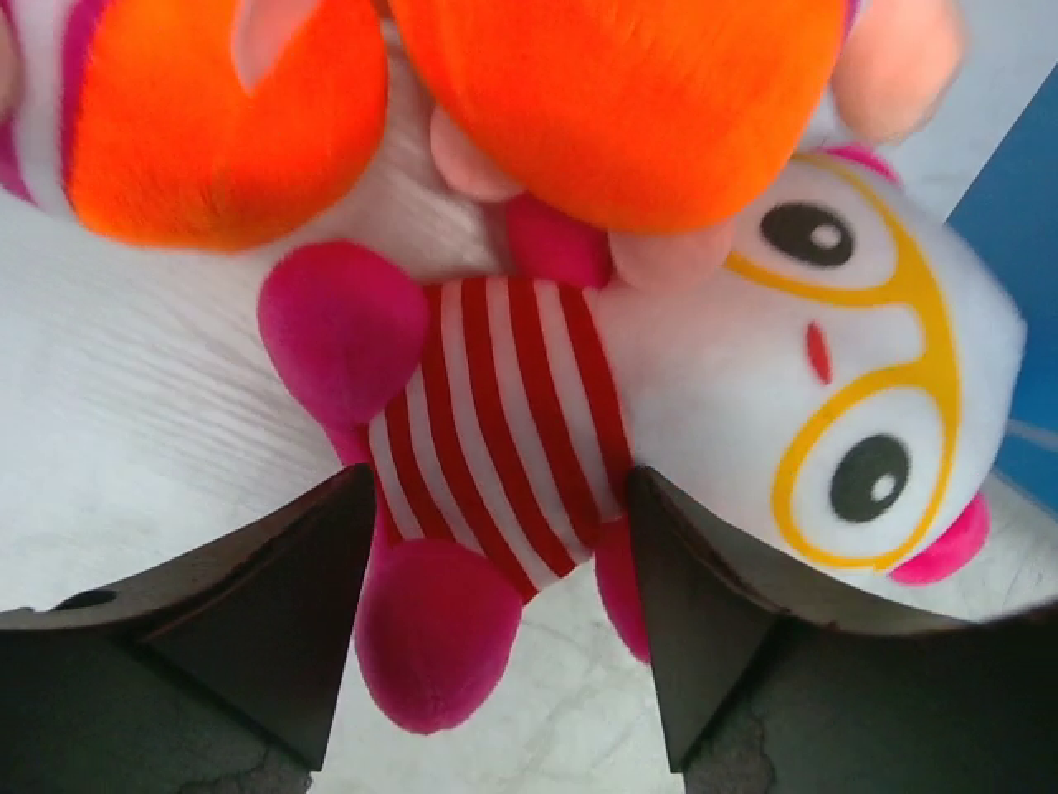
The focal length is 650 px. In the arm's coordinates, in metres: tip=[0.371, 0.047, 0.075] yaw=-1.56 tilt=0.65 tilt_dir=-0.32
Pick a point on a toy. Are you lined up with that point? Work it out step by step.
Toy: at (820, 392)
Spot straight below the gripper: (503, 479)
Offset right in the image ≈ 0.062 m
Offset up in the image ≈ 0.023 m
Image right, in the arm's axes = (cos(yaw), sin(yaw)) = (cos(-1.56), sin(-1.56)) = (0.011, -1.000)
Image up, in the arm's axes = (-sin(yaw), cos(yaw)) = (1.000, 0.011)
Move = offset right × image right + offset up × image up = 0.062 × (0.011, -1.000) + 0.023 × (1.000, 0.011) = (0.024, -0.062) m
Goal = tip + move = (0.371, 0.047) + (0.024, -0.062) = (0.395, -0.015) m
Length of the move = √(0.024² + (-0.062)²) = 0.066 m
Lined up (within 0.02 m)? 0.066 ≥ 0.02, so no
